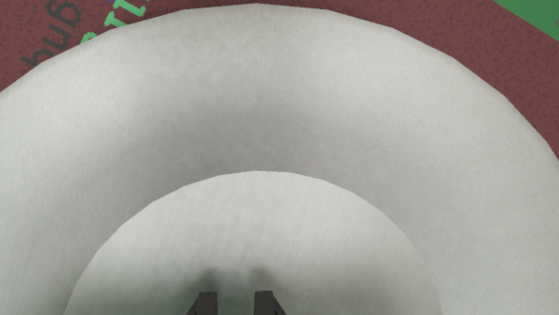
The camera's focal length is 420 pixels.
Operator: The spot at pixel (x=556, y=273) is on the left or the right of the end effector?
Robot: right
Operator: What would it take, sideways and vertically, for the arm to point at the spot at pixel (x=88, y=70)?
Robot: left by 1.6 in, up by 2.7 in
Operator: Give the along-axis distance from the fingertip plane to the spot at pixel (x=192, y=195).
Robot: 1.0 in
Operator: How far should you strafe to line up with the spot at pixel (x=192, y=195)?
Robot: left by 0.6 in
Operator: find the forward offset of the spot at pixel (x=88, y=70) from the fingertips along the gripper's axis
Robot: 1.1 in
Operator: in my own camera frame should I move up or down so I'm pointing straight at the spot at pixel (x=192, y=195)
Robot: up
